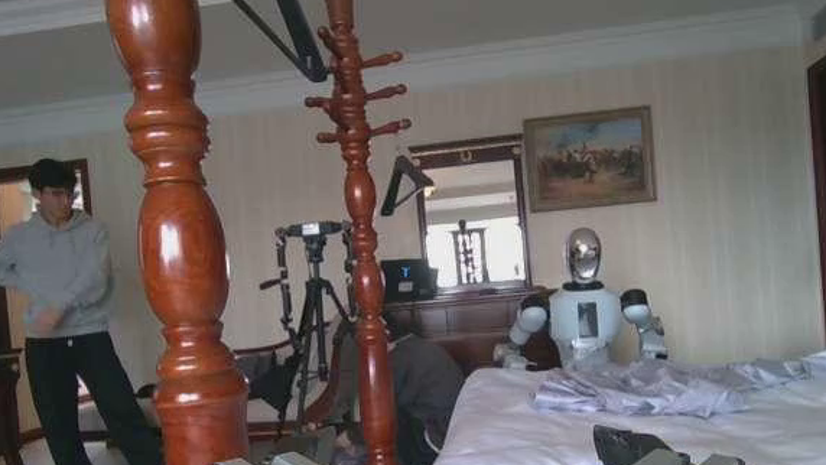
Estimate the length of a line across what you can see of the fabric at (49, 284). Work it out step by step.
Actual size ≈ 56.0 cm
Endpoints: (43, 220), (55, 336)
Size in the image = sqrt((55 - 43)^2 + (336 - 220)^2) = 117 px
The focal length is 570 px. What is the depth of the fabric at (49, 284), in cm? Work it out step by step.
Depth = focal length * actual size / size in the image = 570 * 56.0 / 117 = 272.8 cm
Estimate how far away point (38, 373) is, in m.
2.731
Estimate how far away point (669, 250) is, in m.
3.659
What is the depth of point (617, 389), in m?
1.266
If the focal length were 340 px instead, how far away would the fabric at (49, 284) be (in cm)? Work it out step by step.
Depth = focal length * actual size / size in the image = 340 * 56.0 / 117 = 162.7 cm
